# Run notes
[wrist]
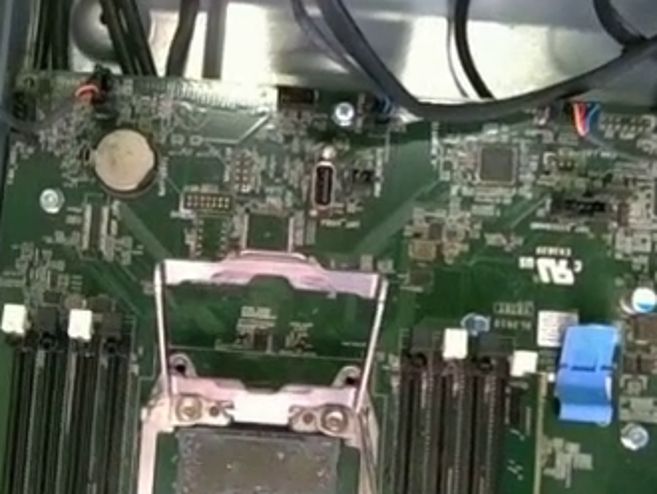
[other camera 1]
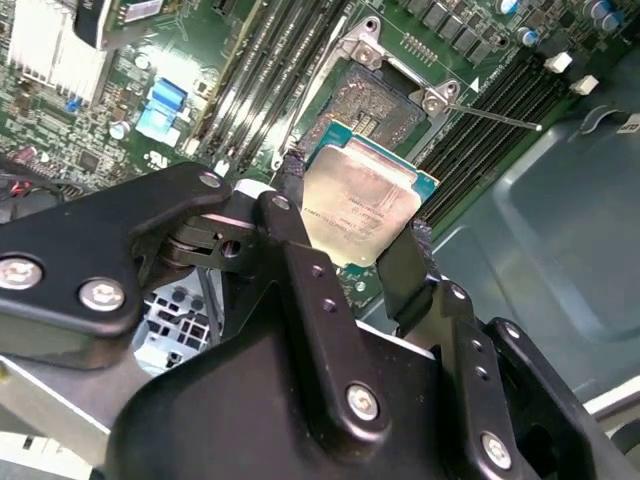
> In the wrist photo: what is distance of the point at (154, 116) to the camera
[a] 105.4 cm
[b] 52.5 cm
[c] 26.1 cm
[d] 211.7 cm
c
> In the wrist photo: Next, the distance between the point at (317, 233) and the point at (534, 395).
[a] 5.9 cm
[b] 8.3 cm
b
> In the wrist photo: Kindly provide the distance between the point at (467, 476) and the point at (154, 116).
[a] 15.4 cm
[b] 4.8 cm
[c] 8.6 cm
a
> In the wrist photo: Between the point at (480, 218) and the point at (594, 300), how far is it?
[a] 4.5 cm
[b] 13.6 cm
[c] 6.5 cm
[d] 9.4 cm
a
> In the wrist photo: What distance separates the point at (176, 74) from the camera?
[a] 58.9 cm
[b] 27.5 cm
b
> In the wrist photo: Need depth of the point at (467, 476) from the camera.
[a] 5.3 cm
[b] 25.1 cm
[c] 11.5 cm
b
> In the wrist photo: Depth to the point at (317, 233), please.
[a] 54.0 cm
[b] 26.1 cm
b
